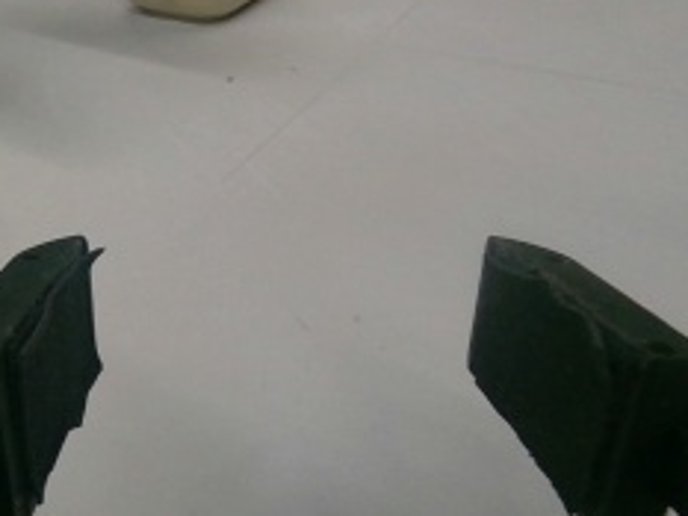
sensor-to-pixel (51, 349) distance: 8 cm
depth reading for pixel (296, 22): 35 cm
point-to-point distance pixel (373, 107)–pixel (541, 429): 21 cm
depth of pixel (75, 1): 38 cm
shallower of pixel (33, 101) and pixel (243, 437): pixel (243, 437)
pixel (541, 429) depth estimate: 9 cm
camera-to-pixel (373, 107) distance: 28 cm
estimated 3D distance, pixel (33, 101) to pixel (243, 437): 21 cm
